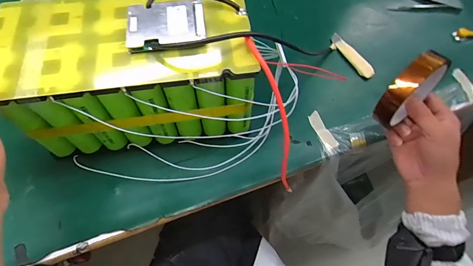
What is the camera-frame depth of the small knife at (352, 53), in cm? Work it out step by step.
Edge pixels: (331, 37), (372, 76)
Actual size parallel to the image plane ≈ 9.7 cm
Size in pixels = √((372 − 331)² + (76 − 37)²) = 57 px
Focal length ≈ 290 px
Depth = focal length × actual size / size in pixels = 290 × 9.7 / 57 = 49.4 cm
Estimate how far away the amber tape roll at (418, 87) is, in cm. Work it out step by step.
Edge pixels: (442, 55), (377, 121)
Actual size parallel to the image plane ≈ 10.0 cm
Size in pixels = √((442 − 377)² + (121 − 55)²) = 93 px
Depth = focal length × actual size / size in pixels = 290 × 10.0 / 93 = 31.2 cm
